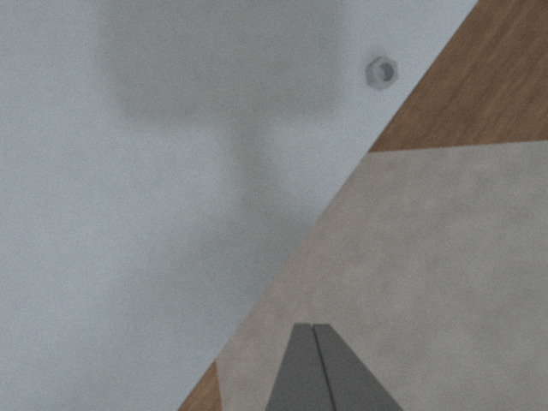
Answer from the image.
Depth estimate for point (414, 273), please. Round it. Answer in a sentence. In this image, the depth of point (414, 273) is roughly 51 centimeters.
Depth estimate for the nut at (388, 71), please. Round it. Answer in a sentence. In this image, the depth of the nut at (388, 71) is roughly 11 centimeters.
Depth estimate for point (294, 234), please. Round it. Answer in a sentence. In this image, the depth of point (294, 234) is roughly 11 centimeters.
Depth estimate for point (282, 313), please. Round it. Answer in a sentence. In this image, the depth of point (282, 313) is roughly 75 centimeters.
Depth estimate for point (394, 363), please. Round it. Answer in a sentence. In this image, the depth of point (394, 363) is roughly 44 centimeters.
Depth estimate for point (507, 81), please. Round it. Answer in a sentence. In this image, the depth of point (507, 81) is roughly 109 centimeters.
